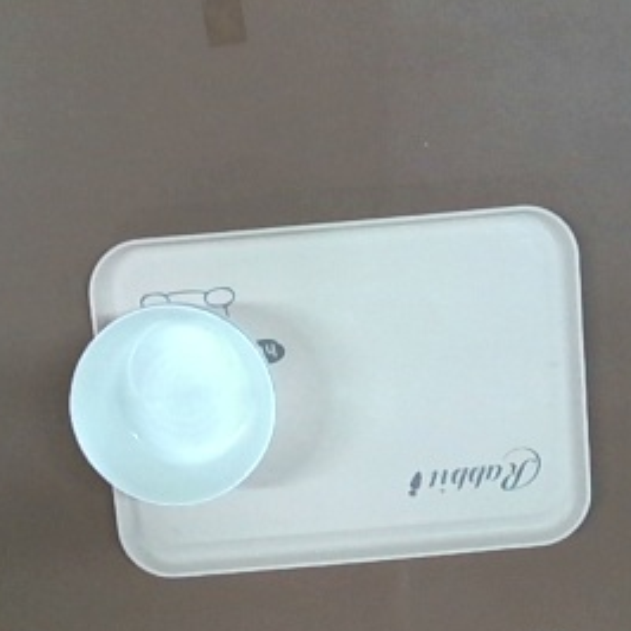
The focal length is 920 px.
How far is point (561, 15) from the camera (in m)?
0.559
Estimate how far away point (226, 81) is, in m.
0.564
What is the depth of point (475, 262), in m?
0.577
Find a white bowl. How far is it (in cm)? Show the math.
Location: (169, 402)
Endpoints: (69, 404), (273, 404)
Size in the image = 273 - 69 = 204 px
Physical size ≈ 11.9 cm
Distance from the camera = focal length * physical size / size in the image = 920 * 11.9 / 204 = 53.7 cm
